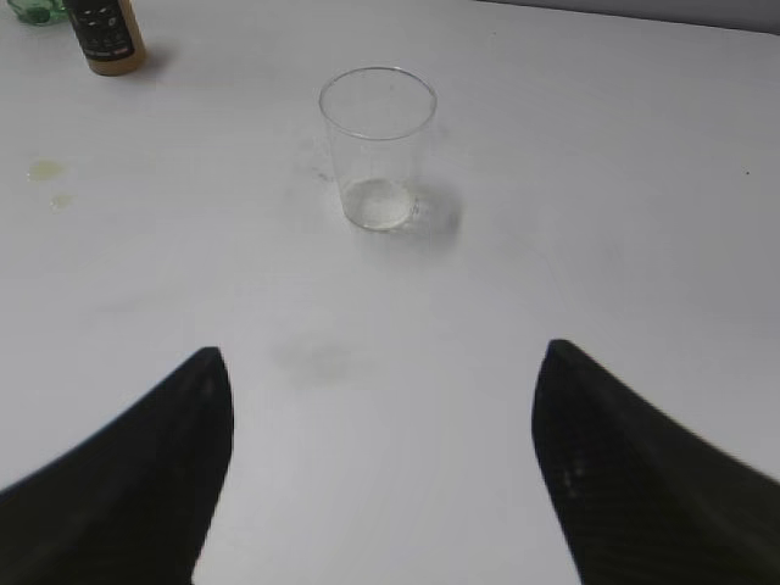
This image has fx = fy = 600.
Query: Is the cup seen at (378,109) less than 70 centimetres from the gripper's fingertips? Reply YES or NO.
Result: YES
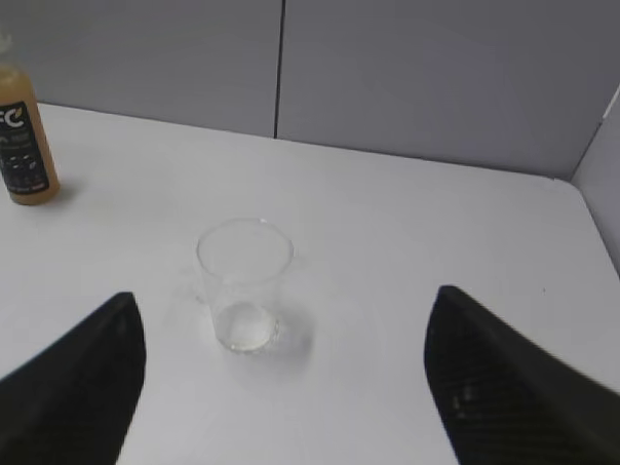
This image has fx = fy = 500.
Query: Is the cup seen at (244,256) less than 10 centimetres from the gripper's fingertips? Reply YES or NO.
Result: NO
